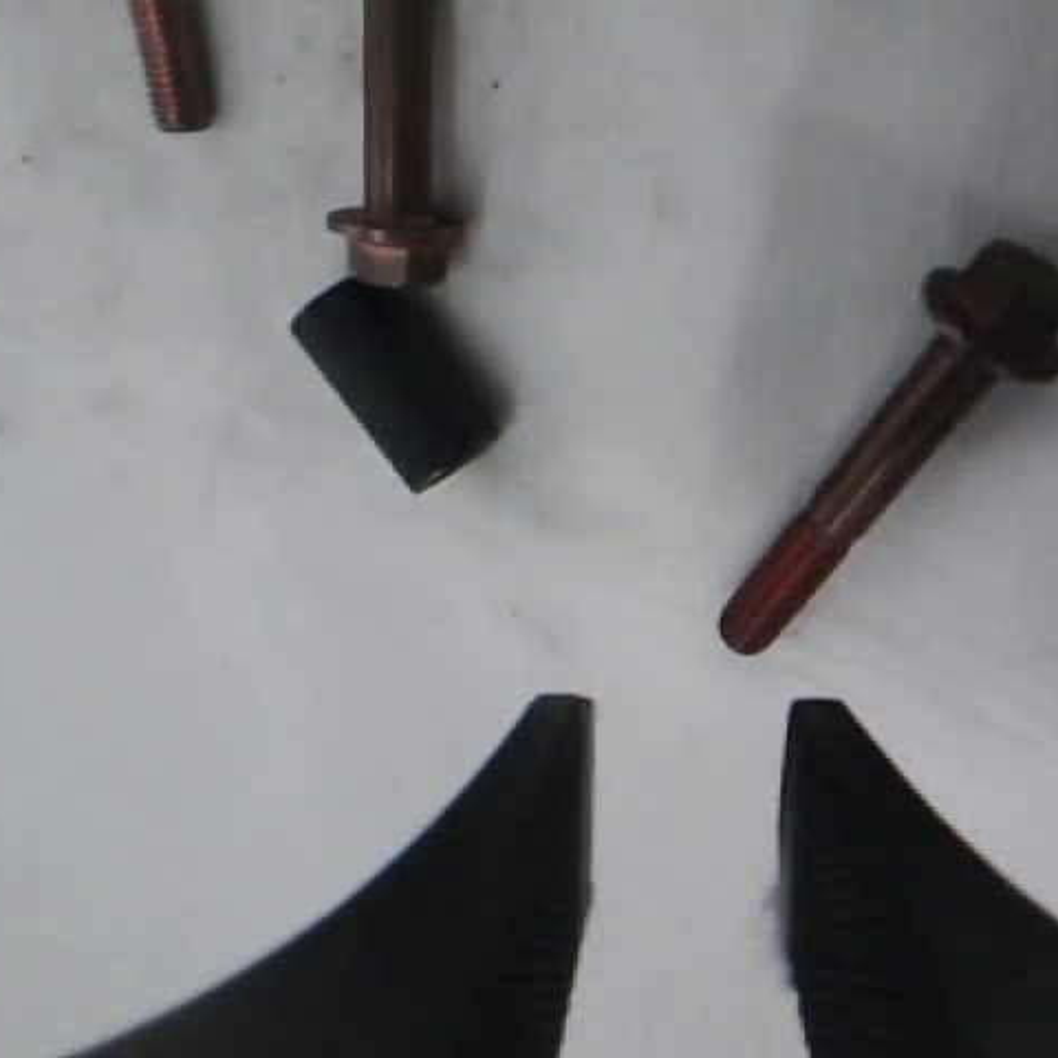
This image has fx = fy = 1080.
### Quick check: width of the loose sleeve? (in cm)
It's about 2.1 cm across.

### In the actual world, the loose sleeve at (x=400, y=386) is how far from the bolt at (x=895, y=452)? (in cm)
Roughly 7.6 cm in a straight line.

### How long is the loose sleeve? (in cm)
Around 3.3 cm, longest side.

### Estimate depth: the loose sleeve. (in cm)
Approximately 16.7 cm.

